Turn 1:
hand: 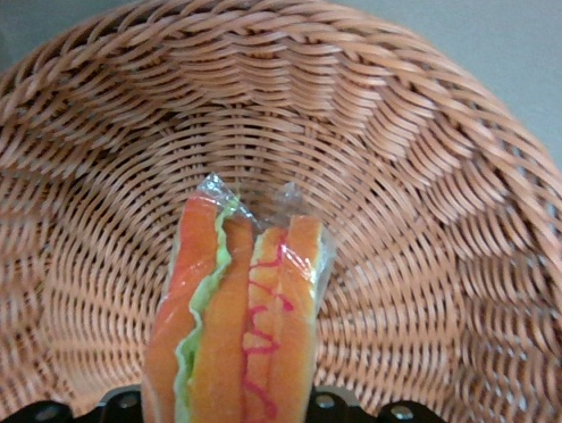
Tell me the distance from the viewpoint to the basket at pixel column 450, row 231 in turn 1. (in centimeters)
19.5
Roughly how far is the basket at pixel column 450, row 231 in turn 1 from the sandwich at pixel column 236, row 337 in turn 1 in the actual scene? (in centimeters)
11.8
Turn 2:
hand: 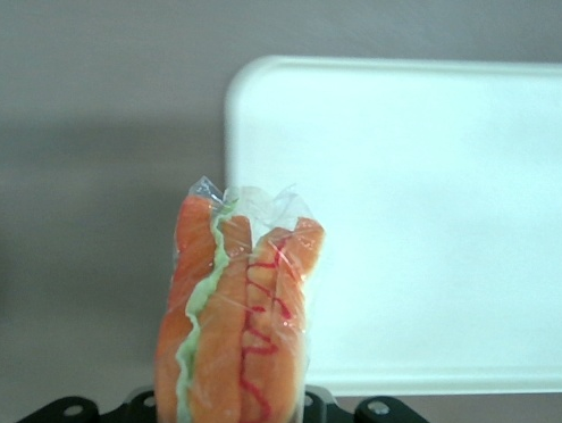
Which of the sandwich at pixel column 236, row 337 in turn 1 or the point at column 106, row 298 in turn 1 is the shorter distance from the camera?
sandwich at pixel column 236, row 337 in turn 1
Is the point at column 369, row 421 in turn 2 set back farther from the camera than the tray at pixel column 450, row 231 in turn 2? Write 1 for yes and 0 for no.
0
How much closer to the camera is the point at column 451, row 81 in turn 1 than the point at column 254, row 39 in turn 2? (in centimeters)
13.8
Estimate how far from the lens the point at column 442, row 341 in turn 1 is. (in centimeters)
20.8
